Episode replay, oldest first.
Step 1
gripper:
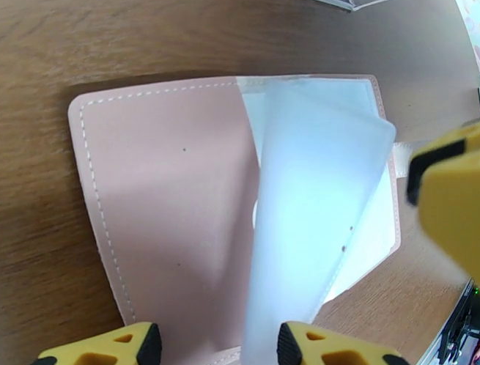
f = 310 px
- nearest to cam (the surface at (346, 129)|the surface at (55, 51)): surface at (55, 51)
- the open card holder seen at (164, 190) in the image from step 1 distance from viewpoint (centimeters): 9.6
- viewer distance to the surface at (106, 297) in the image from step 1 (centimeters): 8.6
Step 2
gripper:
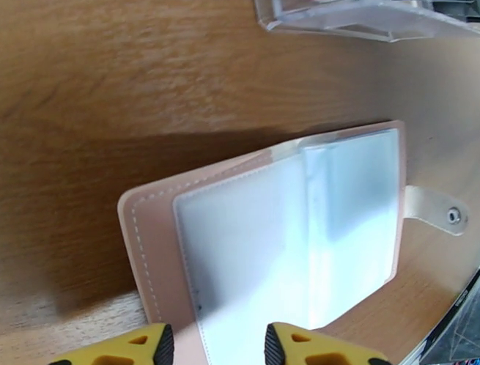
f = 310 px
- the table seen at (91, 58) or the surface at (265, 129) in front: table seen at (91, 58)
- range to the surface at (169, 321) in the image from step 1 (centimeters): 9.7
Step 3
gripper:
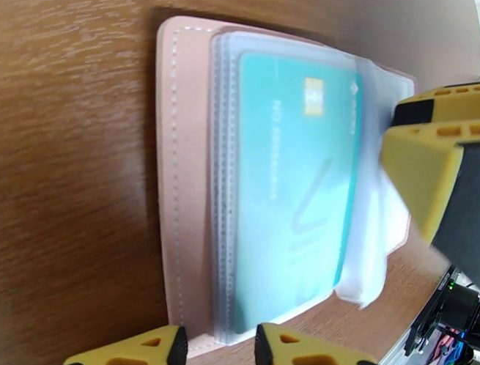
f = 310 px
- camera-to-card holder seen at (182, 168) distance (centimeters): 7.6
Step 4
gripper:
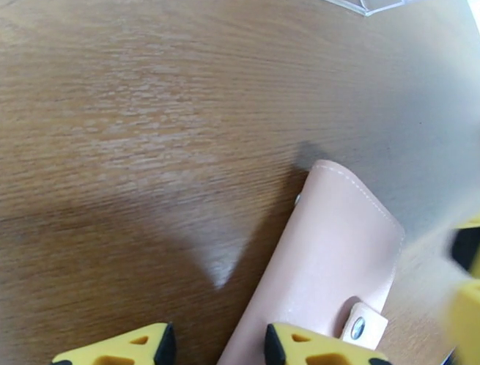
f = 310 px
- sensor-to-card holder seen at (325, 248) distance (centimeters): 10.1
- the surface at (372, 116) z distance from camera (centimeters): 14.4
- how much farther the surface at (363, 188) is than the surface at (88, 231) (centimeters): 3.2
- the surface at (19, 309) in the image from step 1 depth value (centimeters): 7.0
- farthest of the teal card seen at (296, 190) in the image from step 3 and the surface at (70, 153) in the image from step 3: teal card seen at (296, 190) in the image from step 3
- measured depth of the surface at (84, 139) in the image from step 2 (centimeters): 8.7
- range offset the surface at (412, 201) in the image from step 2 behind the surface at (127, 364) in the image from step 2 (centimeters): 10.5
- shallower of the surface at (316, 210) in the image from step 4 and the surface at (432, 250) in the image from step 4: surface at (316, 210) in the image from step 4
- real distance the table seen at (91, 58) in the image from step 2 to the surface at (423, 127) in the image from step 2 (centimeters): 19.4
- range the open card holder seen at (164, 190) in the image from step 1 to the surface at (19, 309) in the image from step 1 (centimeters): 6.3
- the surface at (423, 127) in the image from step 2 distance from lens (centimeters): 17.7
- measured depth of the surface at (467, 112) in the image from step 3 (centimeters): 10.2
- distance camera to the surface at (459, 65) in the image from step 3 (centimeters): 23.2
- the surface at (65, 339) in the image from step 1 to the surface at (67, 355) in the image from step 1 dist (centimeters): 2.1
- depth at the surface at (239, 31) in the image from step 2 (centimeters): 10.4
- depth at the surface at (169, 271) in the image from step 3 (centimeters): 8.2
